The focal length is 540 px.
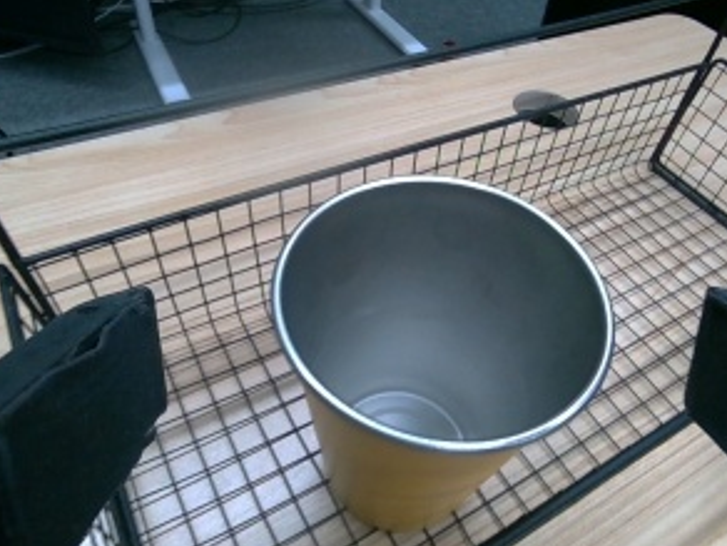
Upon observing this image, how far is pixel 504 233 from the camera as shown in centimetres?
16.4

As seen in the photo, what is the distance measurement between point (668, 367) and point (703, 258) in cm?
9.0

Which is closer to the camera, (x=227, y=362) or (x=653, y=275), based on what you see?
(x=227, y=362)

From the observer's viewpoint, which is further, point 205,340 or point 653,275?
point 653,275

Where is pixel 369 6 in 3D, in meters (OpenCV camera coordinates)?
(0.020, -0.856, 1.726)

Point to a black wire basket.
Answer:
(215, 322)

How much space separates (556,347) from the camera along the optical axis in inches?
6.12

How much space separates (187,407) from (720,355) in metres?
0.20

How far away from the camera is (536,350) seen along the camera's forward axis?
16.7 cm

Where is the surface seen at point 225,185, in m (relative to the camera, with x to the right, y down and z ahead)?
(-0.082, -0.051, 0.320)

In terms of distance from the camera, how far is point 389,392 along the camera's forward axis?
23.7 centimetres

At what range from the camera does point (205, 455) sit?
21.7 centimetres

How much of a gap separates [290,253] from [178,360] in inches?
5.05

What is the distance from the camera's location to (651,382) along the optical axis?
0.25 m

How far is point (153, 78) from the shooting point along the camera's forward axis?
1472mm

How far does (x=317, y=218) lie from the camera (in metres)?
0.15

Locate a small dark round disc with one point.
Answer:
[544, 103]

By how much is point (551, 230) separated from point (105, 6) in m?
1.93

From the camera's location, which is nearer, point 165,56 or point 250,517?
point 250,517
